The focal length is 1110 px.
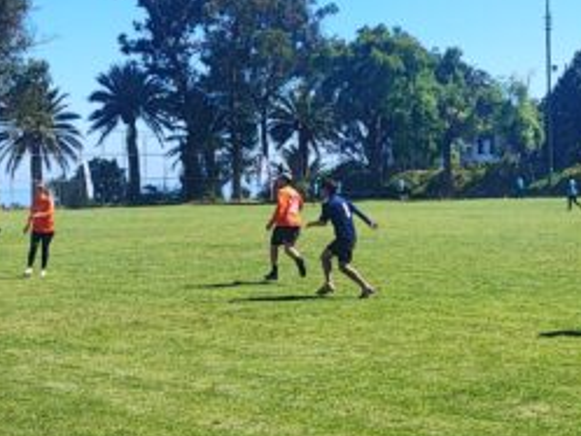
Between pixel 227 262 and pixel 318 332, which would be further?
pixel 227 262

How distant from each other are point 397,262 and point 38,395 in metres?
12.6

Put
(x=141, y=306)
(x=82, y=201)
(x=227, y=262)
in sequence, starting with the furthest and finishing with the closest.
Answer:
(x=82, y=201), (x=227, y=262), (x=141, y=306)

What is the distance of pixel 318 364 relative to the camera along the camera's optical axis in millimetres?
10107

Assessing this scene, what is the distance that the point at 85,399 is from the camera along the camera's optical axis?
893 cm

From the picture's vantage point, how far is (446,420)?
778 centimetres

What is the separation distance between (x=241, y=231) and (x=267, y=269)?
550 inches

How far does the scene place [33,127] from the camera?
244ft

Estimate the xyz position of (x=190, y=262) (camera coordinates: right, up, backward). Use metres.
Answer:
(-2.01, -0.89, -22.33)

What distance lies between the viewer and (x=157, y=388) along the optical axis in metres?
9.30

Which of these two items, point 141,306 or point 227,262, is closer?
point 141,306

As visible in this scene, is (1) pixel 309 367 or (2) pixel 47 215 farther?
(2) pixel 47 215

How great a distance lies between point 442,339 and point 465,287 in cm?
475

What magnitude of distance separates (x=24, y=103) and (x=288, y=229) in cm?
5710

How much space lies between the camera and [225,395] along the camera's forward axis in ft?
29.3

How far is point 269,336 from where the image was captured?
11.9 meters

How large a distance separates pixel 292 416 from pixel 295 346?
122 inches

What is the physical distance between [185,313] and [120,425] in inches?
238

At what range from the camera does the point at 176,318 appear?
535 inches

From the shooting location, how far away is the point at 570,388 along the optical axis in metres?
8.69

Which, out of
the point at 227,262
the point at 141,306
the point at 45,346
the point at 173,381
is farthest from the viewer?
the point at 227,262

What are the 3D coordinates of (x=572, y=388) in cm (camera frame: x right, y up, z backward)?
(221, -133, -868)

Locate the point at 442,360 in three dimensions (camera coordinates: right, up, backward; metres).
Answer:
(1.38, -1.30, -10.14)
